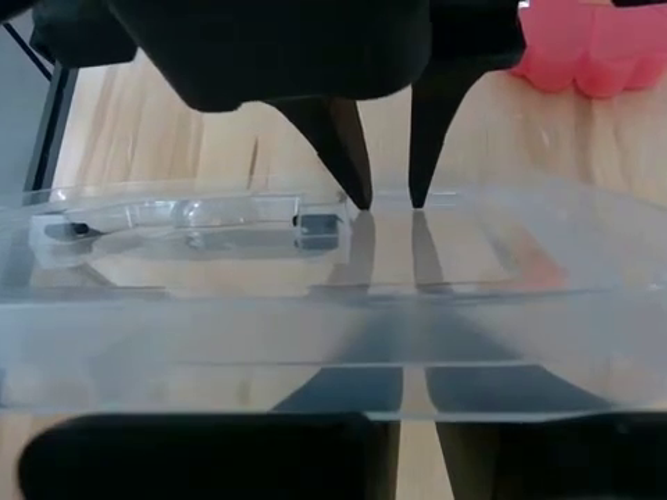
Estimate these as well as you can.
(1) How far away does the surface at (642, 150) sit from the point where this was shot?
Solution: 8.6 inches.
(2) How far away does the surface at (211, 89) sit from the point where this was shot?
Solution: 2.8 inches.
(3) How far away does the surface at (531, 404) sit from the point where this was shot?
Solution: 2.3 inches.
